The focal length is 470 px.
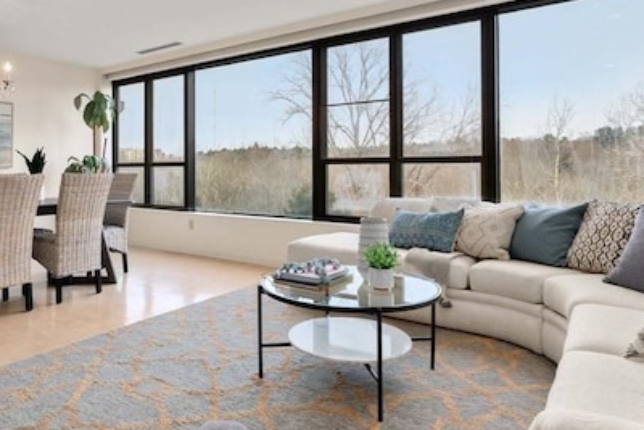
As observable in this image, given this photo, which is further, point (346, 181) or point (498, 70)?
point (346, 181)

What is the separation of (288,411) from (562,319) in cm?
146

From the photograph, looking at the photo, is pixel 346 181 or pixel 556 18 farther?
pixel 346 181

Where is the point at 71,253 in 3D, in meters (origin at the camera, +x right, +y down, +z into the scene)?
(-1.99, 0.31, 3.55)

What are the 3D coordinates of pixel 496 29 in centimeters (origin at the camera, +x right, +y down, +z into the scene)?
(142, -154, 403)

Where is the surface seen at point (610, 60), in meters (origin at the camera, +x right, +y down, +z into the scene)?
(2.08, -1.15, 3.73)

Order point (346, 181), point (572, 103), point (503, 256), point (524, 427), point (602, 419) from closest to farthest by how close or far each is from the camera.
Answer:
1. point (602, 419)
2. point (524, 427)
3. point (503, 256)
4. point (572, 103)
5. point (346, 181)

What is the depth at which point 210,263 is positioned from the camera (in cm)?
517

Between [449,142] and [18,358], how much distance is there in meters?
3.61

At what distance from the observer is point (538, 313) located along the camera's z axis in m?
2.84

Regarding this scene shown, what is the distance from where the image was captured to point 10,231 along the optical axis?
9.79 ft

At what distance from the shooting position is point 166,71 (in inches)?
232

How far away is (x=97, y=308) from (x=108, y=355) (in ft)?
3.22

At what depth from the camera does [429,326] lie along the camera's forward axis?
3.28 metres

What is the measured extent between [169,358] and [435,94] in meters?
3.16

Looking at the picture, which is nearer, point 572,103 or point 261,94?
point 572,103

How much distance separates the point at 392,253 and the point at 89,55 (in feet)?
16.7

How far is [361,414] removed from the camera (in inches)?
82.3

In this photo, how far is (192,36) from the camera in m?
4.95

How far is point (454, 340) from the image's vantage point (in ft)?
9.94

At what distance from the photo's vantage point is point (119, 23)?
4396mm

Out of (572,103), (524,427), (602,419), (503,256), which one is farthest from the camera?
(572,103)

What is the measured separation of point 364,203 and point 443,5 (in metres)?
1.89
